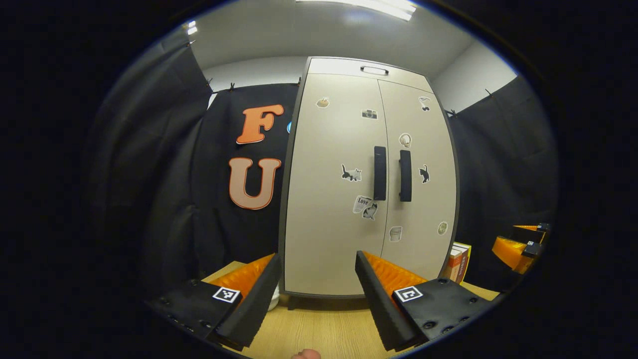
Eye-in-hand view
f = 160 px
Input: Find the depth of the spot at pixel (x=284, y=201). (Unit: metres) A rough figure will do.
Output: Looks like 0.38 m.
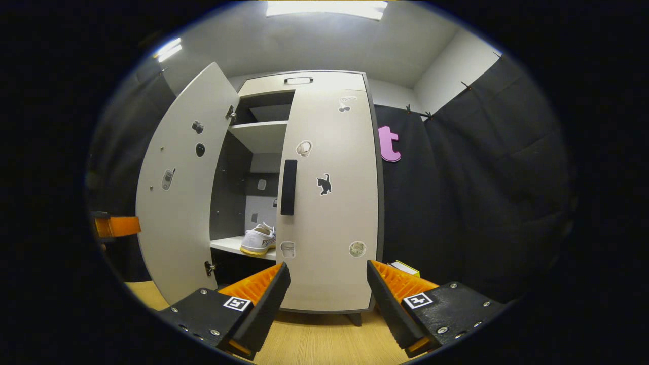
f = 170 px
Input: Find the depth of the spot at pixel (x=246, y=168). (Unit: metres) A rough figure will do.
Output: Looks like 0.66 m.
